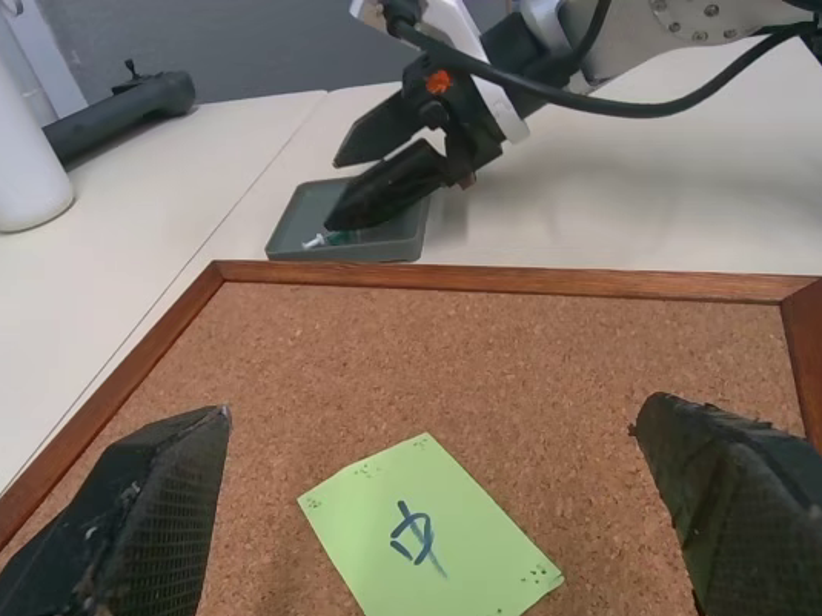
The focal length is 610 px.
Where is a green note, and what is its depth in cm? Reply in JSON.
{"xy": [441, 576], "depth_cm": 17.7}
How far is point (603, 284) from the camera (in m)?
0.260
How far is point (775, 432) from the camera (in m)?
0.076
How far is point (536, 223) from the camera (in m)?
0.332
